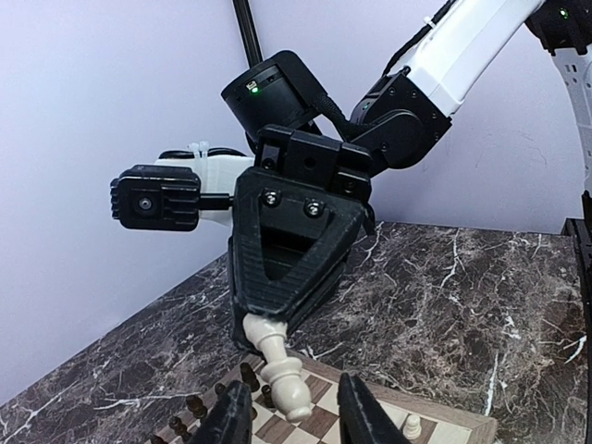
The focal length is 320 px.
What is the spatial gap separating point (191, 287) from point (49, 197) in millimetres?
331

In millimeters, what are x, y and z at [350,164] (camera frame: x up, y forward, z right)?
(31, 163, 32)

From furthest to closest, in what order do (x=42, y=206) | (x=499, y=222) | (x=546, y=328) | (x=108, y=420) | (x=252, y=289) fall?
(x=499, y=222)
(x=42, y=206)
(x=108, y=420)
(x=546, y=328)
(x=252, y=289)

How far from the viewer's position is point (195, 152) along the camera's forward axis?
0.188 m

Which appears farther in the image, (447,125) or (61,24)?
(61,24)

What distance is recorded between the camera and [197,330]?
47.9 cm

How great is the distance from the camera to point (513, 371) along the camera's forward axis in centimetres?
26.0

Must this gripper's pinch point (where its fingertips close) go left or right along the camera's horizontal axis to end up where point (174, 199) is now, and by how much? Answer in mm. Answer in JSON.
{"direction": "left", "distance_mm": 68}

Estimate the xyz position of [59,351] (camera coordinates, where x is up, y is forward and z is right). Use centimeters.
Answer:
(-24.3, 46.2, -43.5)

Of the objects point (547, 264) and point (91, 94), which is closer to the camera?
point (547, 264)

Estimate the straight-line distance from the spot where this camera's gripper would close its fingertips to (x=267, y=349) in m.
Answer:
0.017

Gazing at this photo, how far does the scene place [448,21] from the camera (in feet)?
0.637

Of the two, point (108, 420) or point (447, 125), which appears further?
point (108, 420)

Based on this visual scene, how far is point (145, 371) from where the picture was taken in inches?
15.91

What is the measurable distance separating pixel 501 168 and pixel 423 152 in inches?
18.24

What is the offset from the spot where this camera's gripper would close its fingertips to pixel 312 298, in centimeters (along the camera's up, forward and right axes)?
(2.1, 4.4, 0.8)

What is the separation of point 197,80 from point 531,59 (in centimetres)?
71.1

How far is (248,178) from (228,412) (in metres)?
0.115

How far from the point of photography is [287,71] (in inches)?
8.54

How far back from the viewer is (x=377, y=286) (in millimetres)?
481

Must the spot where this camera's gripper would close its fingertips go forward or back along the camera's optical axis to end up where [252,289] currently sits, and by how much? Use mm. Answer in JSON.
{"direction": "forward", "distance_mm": 18}

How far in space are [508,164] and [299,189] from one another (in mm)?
577

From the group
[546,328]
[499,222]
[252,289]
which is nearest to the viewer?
[252,289]

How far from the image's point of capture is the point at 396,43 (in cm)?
56.5

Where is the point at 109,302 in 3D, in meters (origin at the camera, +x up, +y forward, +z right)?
(-0.158, 0.551, -0.356)

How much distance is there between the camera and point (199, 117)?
688 millimetres

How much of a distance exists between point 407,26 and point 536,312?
56.8 centimetres
